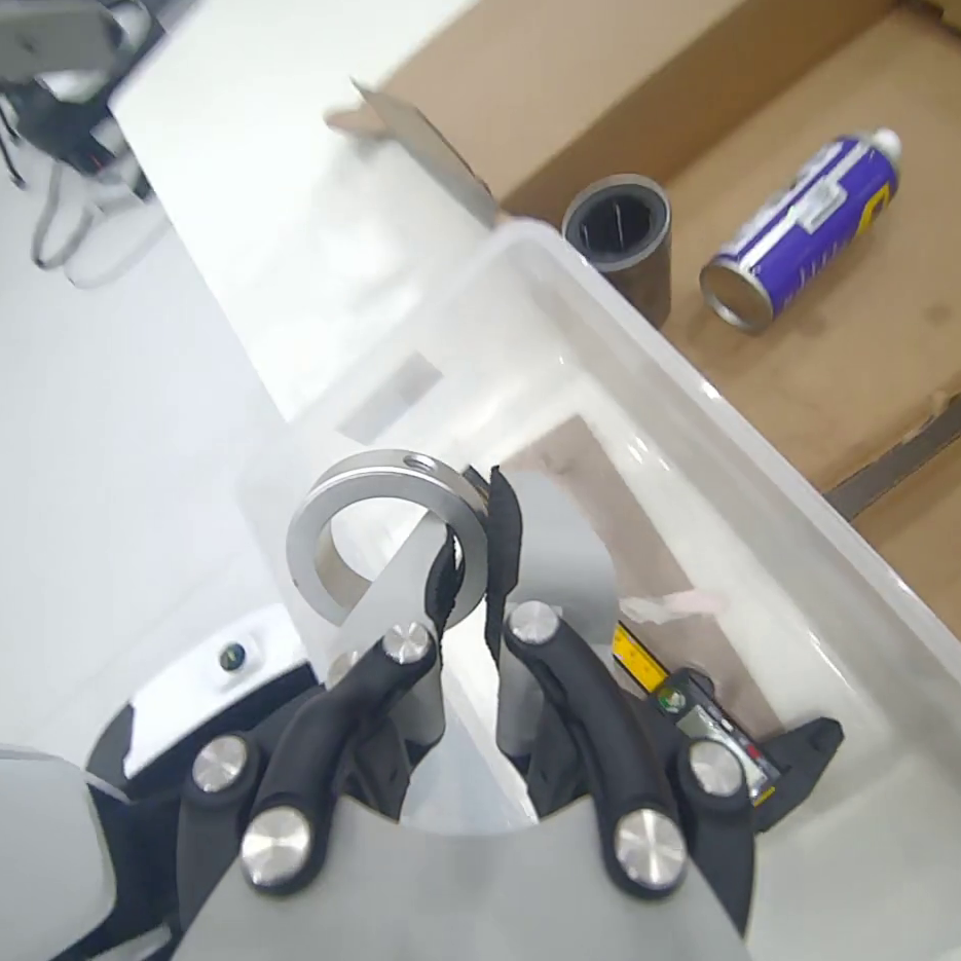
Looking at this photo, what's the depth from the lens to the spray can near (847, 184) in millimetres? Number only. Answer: 217
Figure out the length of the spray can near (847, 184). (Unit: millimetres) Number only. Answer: 117
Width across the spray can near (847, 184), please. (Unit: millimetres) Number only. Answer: 39
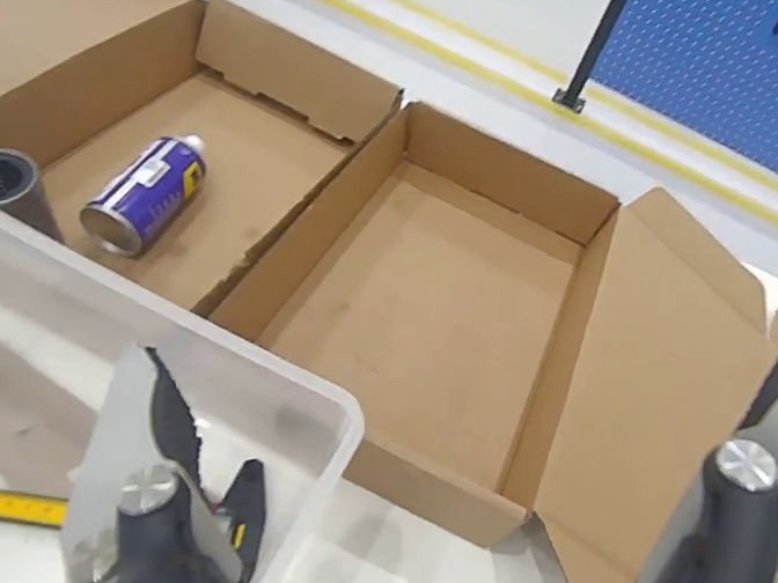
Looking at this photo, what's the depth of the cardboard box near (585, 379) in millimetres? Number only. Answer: 367
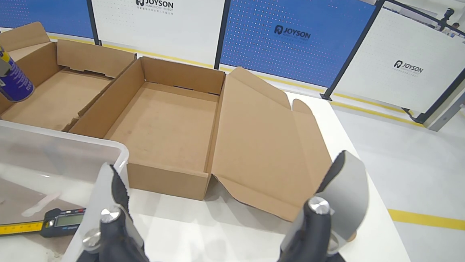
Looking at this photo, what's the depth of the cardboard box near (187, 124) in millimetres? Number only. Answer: 418
